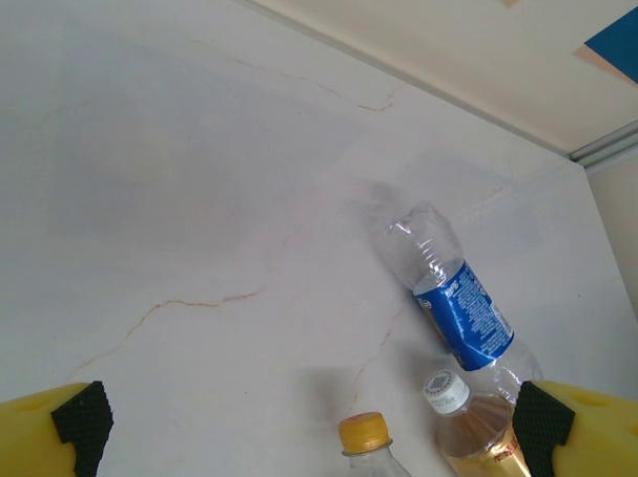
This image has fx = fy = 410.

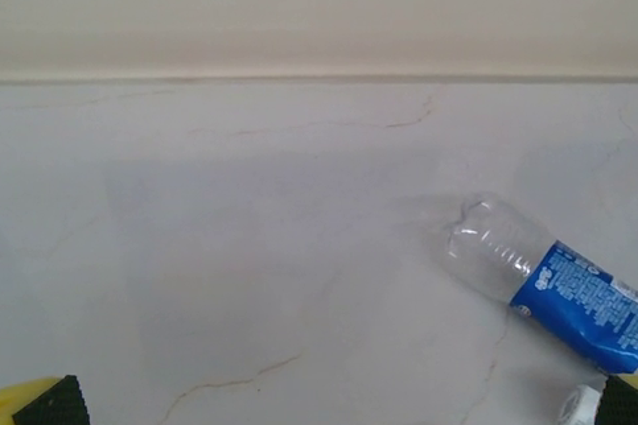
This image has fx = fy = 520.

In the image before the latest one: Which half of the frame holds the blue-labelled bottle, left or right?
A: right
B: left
A
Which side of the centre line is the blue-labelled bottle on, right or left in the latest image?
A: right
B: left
A
